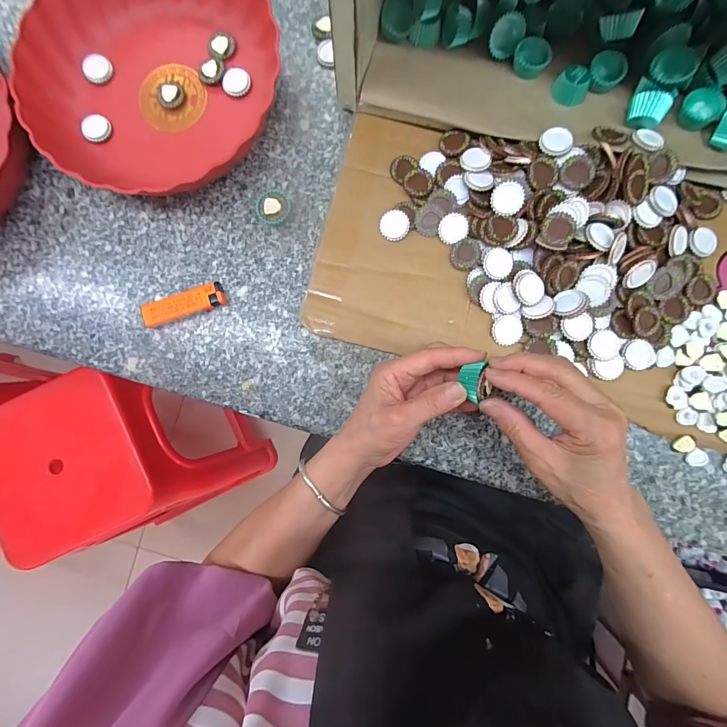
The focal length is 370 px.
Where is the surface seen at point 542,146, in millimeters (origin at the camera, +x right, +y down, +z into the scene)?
(160, -193, 329)

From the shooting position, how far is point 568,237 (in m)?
0.317

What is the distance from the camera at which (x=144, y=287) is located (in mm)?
373

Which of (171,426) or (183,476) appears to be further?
(171,426)

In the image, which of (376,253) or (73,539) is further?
(73,539)

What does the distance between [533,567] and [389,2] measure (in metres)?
0.581

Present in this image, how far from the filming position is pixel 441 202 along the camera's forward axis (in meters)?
0.347

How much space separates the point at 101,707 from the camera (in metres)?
0.185

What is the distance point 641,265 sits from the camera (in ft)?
1.043

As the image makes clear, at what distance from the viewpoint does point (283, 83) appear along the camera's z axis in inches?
14.94

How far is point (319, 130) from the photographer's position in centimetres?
37.6

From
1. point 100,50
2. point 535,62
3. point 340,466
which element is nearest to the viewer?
point 340,466

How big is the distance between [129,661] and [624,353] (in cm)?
43.0

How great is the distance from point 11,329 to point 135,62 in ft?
1.003

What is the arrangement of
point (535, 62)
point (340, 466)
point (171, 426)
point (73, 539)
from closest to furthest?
point (340, 466) → point (535, 62) → point (73, 539) → point (171, 426)

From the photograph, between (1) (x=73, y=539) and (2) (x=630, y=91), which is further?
(1) (x=73, y=539)

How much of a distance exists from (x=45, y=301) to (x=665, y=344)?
1.981 feet

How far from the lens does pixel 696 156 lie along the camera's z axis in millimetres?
335

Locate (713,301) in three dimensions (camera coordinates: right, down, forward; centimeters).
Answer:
(32.3, -5.7, 34.1)

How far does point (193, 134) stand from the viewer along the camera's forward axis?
1.246 feet

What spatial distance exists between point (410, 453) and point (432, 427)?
32 millimetres

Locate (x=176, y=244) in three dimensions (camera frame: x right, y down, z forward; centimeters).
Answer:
(-19.0, -12.0, 37.5)

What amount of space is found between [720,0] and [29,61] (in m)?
0.626
